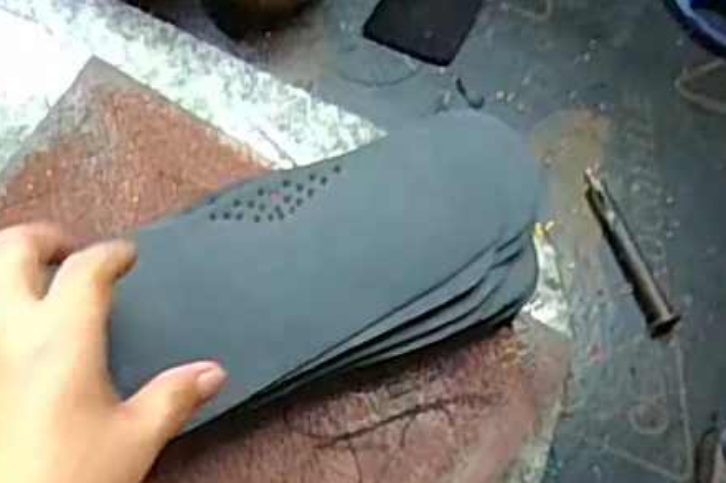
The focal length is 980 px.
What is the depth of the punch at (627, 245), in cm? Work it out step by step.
Edge pixels: (590, 168), (668, 332)
True size ≈ 9.3 cm
Apparent size = √((668 − 590)² + (332 − 168)²) = 182 px
Depth = focal length × true size ÷ apparent size = 980 × 9.3 ÷ 182 = 50.1 cm
